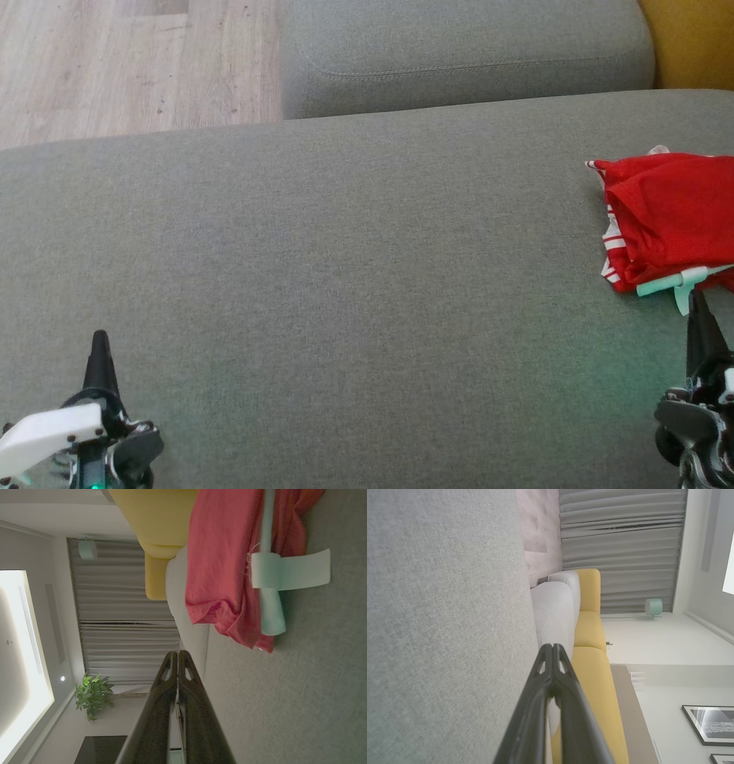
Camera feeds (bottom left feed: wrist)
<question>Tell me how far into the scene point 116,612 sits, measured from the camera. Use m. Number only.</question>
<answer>3.70</answer>
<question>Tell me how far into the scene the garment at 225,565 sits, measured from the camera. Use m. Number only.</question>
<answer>0.18</answer>
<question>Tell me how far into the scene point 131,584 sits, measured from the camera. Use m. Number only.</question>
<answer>3.60</answer>
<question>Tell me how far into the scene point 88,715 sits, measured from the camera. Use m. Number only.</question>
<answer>3.06</answer>
